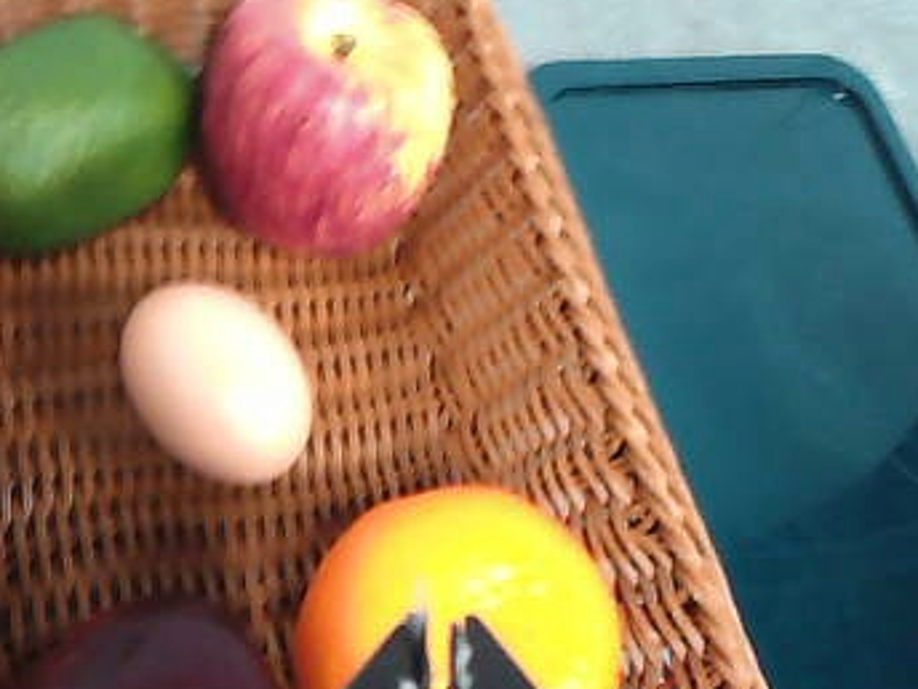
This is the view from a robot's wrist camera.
If the egg seen at (x=217, y=385) were exchanged with the green bumpy fruit seen at (x=57, y=132), would the egg seen at (x=217, y=385) have to travel rightward in the camera's view?
=> no
Suppose the orange seen at (x=460, y=551) and the egg seen at (x=217, y=385) trade spots. Would the orange seen at (x=460, y=551) then be the one farther left in the image?
=> yes
Imagine a barrier running down the left edge of the frame. Which would be nearer to it sideways, the orange seen at (x=460, y=551) or the green bumpy fruit seen at (x=57, y=132)?
=> the green bumpy fruit
